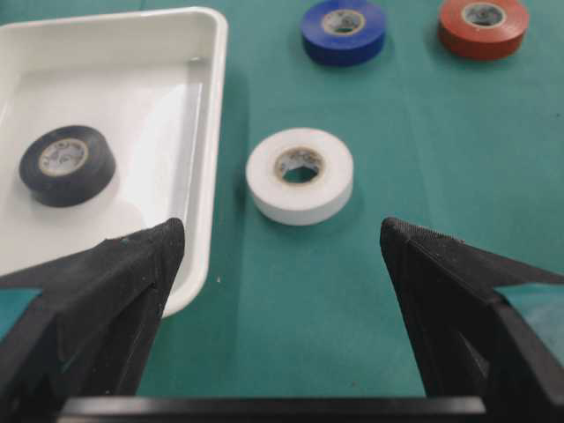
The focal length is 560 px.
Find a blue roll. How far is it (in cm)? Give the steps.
Position in the image: (344, 31)
Edge pixels: (302, 33), (384, 33)
Size in the image = 384 - 302 = 82 px
Physical size ≈ 7.0 cm
Depth = focal length × physical size / size in the image = 560 × 7.0 / 82 = 47.8 cm
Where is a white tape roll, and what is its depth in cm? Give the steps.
Position in the image: (293, 202)
Edge pixels: (247, 176), (352, 176)
Size in the image = 352 - 247 = 105 px
Physical size ≈ 7.4 cm
Depth = focal length × physical size / size in the image = 560 × 7.4 / 105 = 39.5 cm
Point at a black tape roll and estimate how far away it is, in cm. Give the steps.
Position in the image: (67, 166)
Edge pixels: (28, 186), (107, 146)
Size in the image = √((107 - 28)² + (186 - 146)²) = 89 px
Physical size ≈ 6.4 cm
Depth = focal length × physical size / size in the image = 560 × 6.4 / 89 = 40.3 cm
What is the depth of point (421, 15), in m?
0.52
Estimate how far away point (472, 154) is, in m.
0.41
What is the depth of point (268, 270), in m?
0.37
